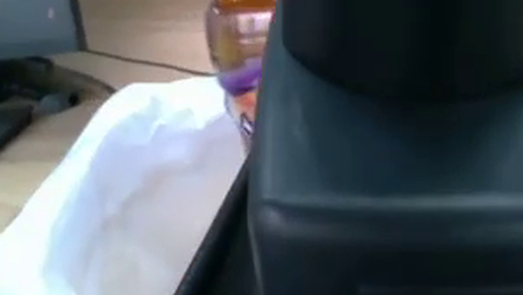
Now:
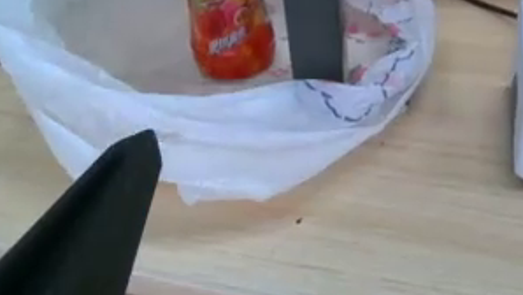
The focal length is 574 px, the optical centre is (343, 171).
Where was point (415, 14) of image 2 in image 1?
out of view
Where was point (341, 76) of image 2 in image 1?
out of view
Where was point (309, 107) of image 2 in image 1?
out of view
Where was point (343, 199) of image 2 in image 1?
out of view
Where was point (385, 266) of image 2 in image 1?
out of view
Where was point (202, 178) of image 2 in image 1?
out of view
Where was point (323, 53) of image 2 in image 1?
out of view
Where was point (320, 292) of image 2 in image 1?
out of view
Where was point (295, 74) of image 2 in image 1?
out of view
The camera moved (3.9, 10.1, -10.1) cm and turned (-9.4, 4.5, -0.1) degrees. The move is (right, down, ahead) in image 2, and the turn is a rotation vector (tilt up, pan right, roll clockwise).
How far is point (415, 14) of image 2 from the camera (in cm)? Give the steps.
In image 1: out of view, so can't triangulate
Depth ≈ 42.8 cm
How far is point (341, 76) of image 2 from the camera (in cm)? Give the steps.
In image 1: out of view, so can't triangulate
Depth ≈ 38.4 cm
